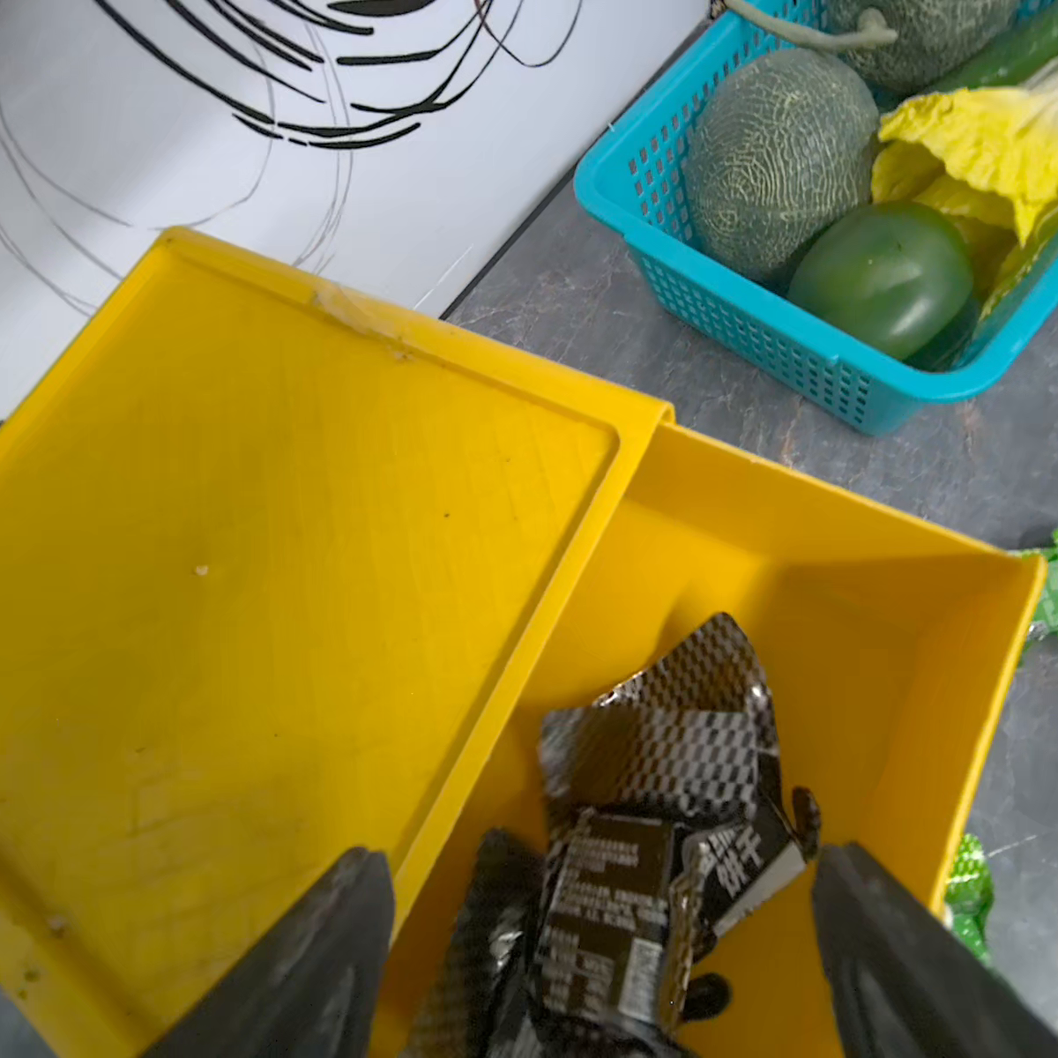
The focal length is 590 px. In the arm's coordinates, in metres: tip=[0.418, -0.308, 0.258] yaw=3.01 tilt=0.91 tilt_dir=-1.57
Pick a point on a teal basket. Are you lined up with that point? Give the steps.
Teal basket: at (637, 160)
Spot straight below the gripper: (641, 850)
Error right in the picture ≈ 0.001 m
Error up in the picture ≈ 0.367 m
Picture right, in the arm's axes = (cos(yaw), sin(yaw)) = (cos(3.01), sin(3.01)) = (-0.991, 0.131)
Picture up, in the arm's axes = (-sin(yaw), cos(yaw)) = (-0.131, -0.991)
Move = error right × picture right + error up × picture up = 0.001 × (-0.991, 0.131) + 0.367 × (-0.131, -0.991) = (-0.049, -0.364) m
New position = tip + move = (0.418, -0.308) + (-0.049, -0.364) = (0.369, -0.672) m
Length of the move = √((-0.049)² + (-0.364)²) = 0.367 m
Lined up (within 0.02 m)? 0.367 ≥ 0.02, so no
